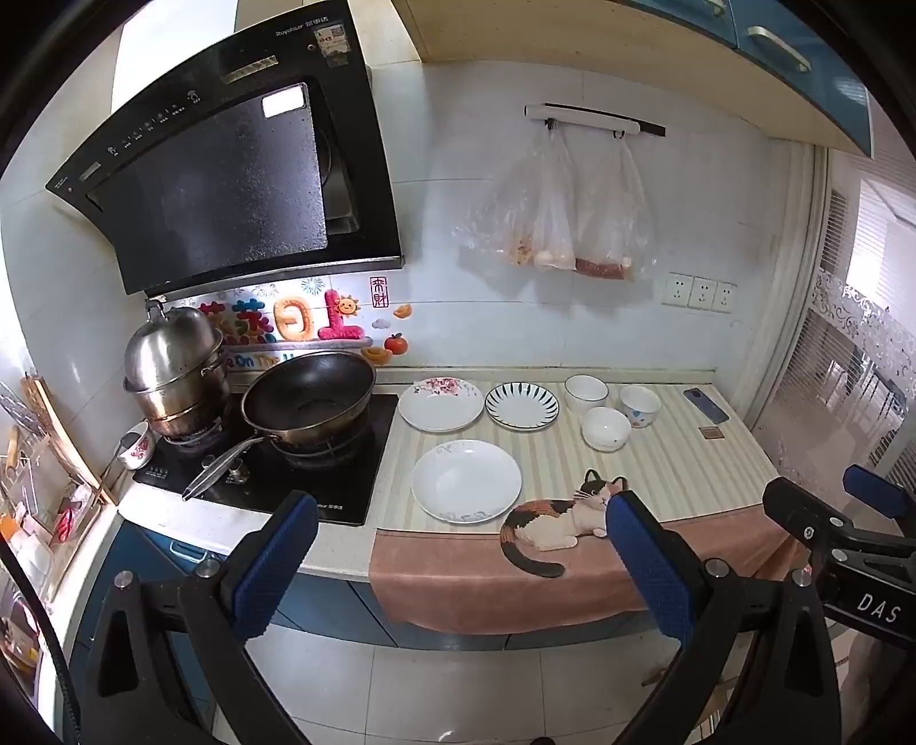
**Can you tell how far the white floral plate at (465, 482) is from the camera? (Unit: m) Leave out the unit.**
0.670

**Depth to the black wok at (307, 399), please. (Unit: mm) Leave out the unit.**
778

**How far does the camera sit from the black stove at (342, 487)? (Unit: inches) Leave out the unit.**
25.7

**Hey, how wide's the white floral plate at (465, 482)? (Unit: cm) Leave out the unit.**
20.9

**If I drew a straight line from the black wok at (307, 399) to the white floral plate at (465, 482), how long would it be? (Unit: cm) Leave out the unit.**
41.8

